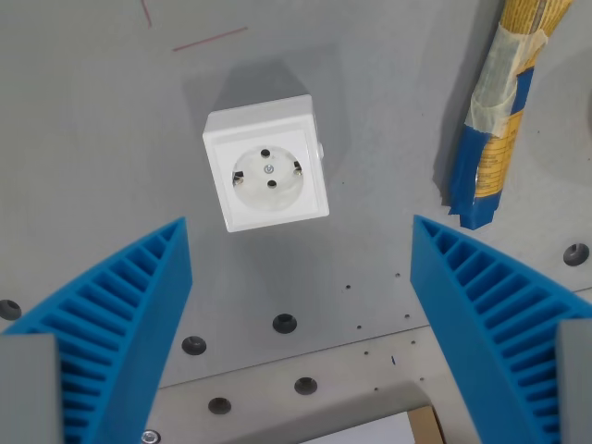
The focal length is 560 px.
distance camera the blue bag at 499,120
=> Close to 12.4in.
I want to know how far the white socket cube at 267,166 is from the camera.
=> Around 12.9in.
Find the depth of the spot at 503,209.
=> Estimated at 14.9in.
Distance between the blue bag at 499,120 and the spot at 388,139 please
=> The distance is about 2.7in.
